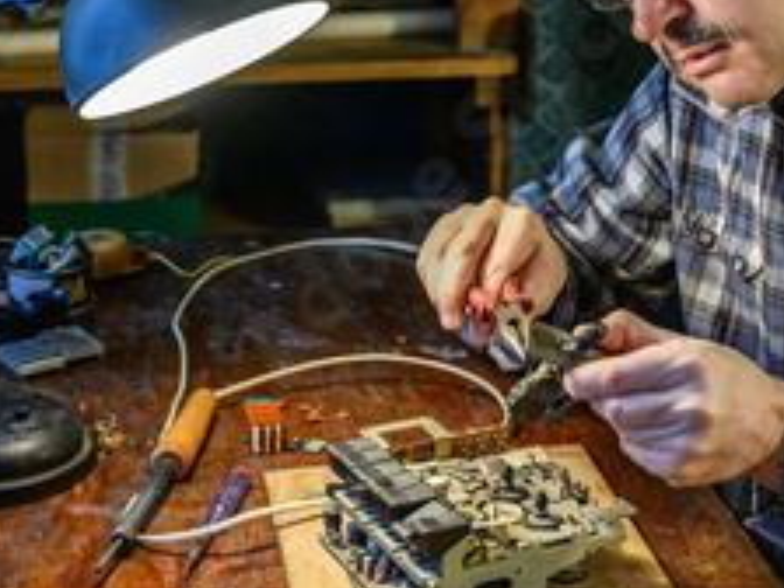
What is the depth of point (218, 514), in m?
1.361
